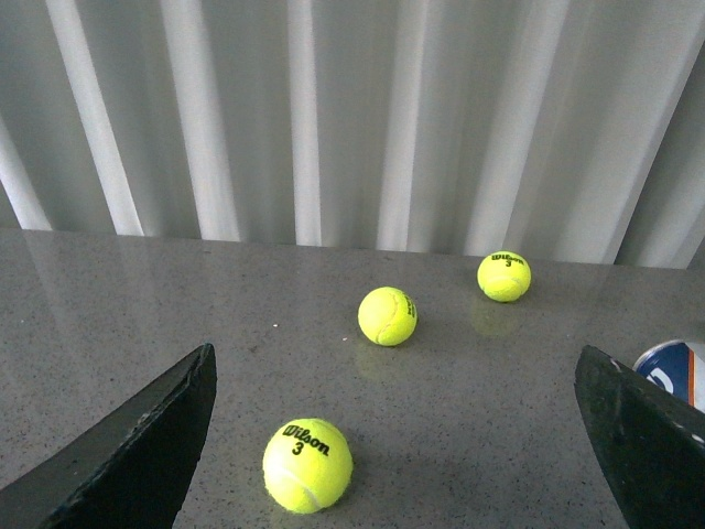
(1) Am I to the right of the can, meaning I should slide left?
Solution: no
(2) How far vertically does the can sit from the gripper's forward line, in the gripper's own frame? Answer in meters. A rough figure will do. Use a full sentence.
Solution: In the eye-in-hand camera, the up/down gap between the gripper's aim and the can is 0.17 meters down.
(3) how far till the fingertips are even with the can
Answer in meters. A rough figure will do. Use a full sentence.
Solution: Along the gripper's pointing direction, the can lies ahead of the fingertips by 0.18 meters.
